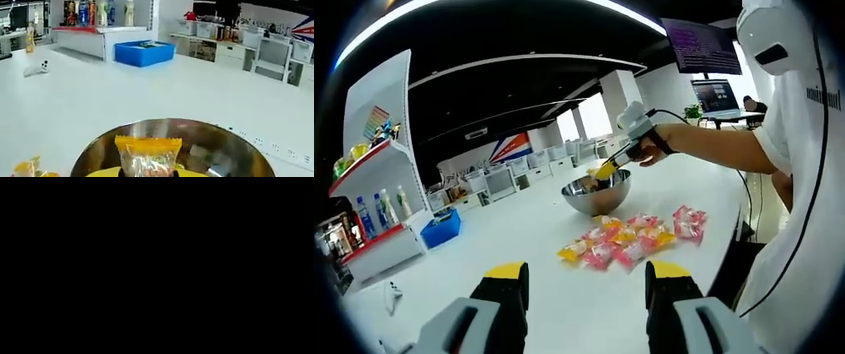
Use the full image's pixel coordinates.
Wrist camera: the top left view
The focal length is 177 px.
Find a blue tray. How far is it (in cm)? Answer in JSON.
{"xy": [142, 52], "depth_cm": 76.9}
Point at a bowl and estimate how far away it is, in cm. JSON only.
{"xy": [245, 168], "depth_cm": 15.8}
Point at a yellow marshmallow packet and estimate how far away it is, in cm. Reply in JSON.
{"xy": [147, 163], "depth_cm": 10.5}
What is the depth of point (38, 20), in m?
5.426
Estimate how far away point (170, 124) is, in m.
0.225
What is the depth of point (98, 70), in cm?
73.5
